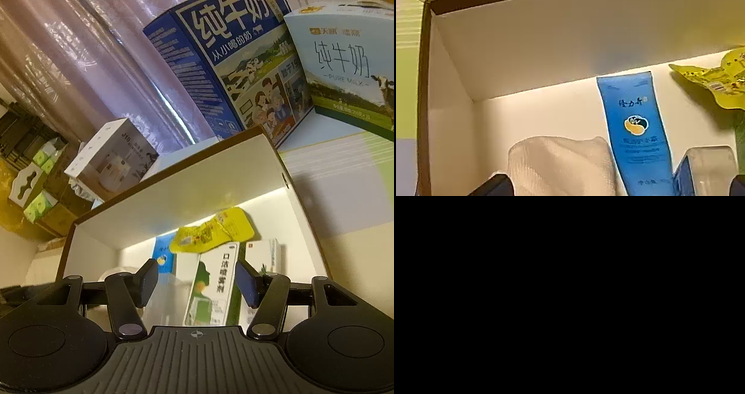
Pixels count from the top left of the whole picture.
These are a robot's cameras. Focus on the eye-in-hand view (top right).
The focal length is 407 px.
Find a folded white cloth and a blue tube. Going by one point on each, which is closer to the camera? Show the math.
Folded white cloth: at (563, 195), depth ~ 24.5 cm
Blue tube: at (634, 140), depth ~ 30.4 cm
Comparison: 24.5 < 30.4
Closer: folded white cloth
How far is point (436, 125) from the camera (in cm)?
20.6
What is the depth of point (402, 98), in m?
0.324
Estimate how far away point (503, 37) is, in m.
0.271
